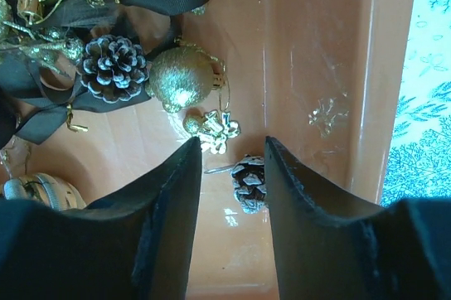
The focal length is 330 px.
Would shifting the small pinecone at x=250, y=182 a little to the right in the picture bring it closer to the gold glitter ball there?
no
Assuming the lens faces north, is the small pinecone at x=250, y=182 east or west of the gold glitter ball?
east
